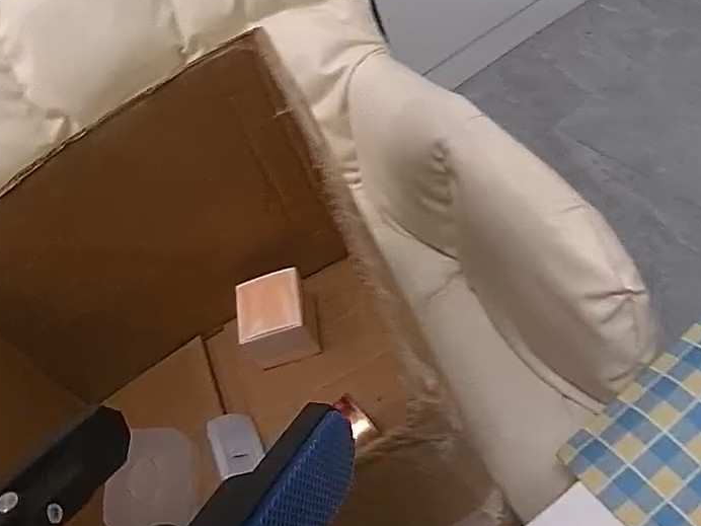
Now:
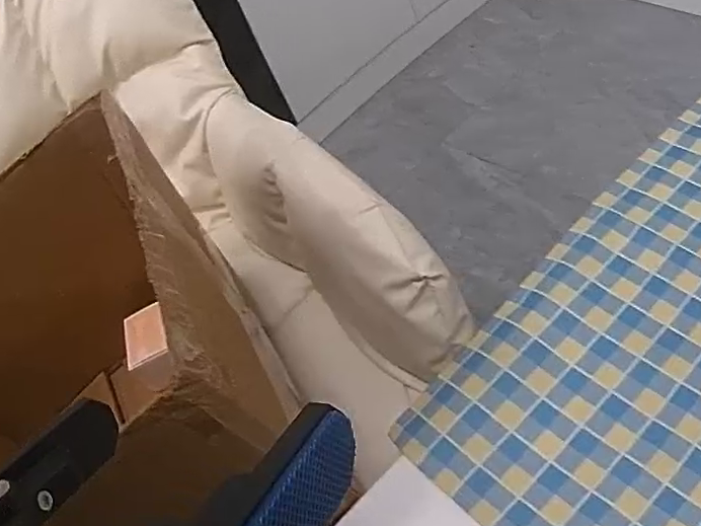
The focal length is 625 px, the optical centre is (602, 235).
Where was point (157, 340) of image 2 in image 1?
[280, 313]
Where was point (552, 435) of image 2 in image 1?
out of view
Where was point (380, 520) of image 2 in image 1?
out of view
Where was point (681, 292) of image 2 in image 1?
out of view
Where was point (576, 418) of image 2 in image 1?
out of view
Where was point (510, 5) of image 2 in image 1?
out of view
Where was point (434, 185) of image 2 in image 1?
hidden
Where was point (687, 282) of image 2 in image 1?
out of view
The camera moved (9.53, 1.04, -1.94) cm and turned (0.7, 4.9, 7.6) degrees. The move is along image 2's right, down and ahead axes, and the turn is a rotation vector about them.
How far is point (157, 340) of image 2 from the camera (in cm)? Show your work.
Same point in image 1: (280, 313)
Lens distortion: too large to triangulate
Depth by eye ≈ 38.3 cm
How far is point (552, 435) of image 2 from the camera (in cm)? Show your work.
Same point in image 1: out of view, so can't triangulate
Depth by eye ≈ 33.9 cm
